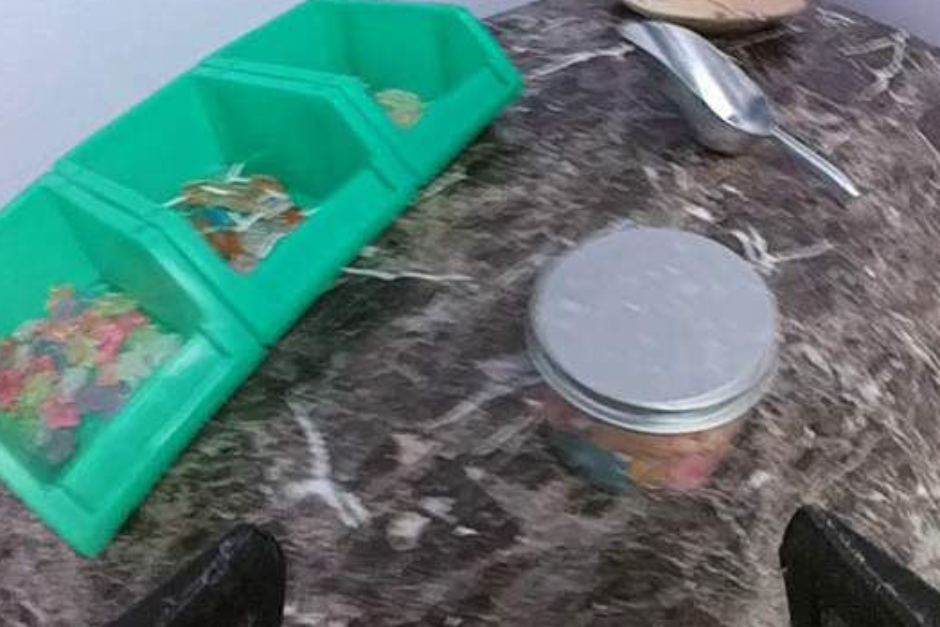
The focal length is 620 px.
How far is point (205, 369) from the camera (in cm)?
23.0
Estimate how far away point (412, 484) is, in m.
0.227
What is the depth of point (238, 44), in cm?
38.3
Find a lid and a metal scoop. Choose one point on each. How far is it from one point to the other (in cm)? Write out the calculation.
Lid: at (653, 320), depth: about 19.8 cm
Metal scoop: at (721, 101), depth: about 34.7 cm
Gap across the image: about 13.1 cm
Depth gap = 34.7 - 19.8 = 14.9 cm
Distance = sqrt(gap across the image^2 + depth gap^2) = sqrt(13.1^2 + 14.9^2) = 19.8 cm
